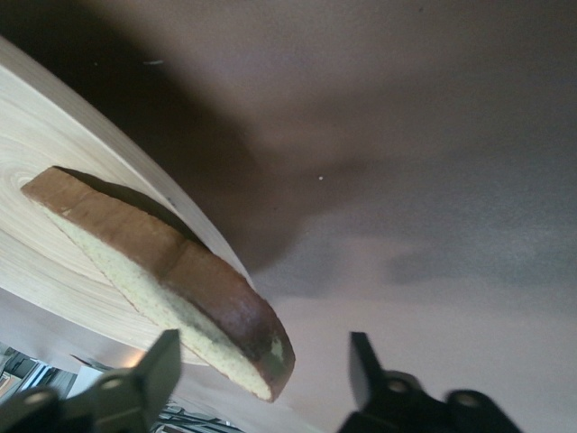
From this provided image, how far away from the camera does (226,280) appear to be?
0.12 metres

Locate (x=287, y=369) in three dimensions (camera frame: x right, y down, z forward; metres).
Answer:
(-0.002, 0.064, 0.146)

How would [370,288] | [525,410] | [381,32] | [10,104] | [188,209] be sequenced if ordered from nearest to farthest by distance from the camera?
1. [381,32]
2. [188,209]
3. [10,104]
4. [370,288]
5. [525,410]

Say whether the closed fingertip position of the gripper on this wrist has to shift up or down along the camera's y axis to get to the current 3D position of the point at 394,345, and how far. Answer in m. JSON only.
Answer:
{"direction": "down", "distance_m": 0.026}

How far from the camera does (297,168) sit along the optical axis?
14.4 cm

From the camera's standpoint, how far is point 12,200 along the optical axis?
0.751 ft

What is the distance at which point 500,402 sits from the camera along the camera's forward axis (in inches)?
9.71

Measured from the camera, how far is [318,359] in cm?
29.9

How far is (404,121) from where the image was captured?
4.46 inches

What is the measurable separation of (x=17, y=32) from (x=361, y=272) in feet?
0.60

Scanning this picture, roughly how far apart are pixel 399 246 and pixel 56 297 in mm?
297

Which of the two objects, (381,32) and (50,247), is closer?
(381,32)

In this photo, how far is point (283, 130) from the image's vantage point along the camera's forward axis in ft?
0.43

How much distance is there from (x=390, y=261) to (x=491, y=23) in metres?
0.11

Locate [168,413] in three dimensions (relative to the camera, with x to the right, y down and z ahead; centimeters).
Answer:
(-29.0, 46.3, 81.8)

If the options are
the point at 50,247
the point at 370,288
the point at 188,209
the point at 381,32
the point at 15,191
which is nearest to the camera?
the point at 381,32

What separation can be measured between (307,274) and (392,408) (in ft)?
0.35

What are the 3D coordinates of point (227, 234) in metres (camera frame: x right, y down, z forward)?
(-0.036, 0.010, 0.199)

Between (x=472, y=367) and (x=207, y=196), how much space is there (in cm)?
19.6

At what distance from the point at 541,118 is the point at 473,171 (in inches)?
0.99

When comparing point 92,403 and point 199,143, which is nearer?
point 92,403

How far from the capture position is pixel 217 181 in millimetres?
166

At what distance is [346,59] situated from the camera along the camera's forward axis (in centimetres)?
10.5

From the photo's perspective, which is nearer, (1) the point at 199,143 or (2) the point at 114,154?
(2) the point at 114,154

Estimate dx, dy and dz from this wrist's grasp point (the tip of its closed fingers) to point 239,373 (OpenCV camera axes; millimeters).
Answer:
(-12, 9, -11)

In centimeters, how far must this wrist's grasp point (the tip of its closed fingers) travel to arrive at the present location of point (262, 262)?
5.6

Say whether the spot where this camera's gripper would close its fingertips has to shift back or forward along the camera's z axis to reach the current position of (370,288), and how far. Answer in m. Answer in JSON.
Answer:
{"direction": "forward", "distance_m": 0.029}
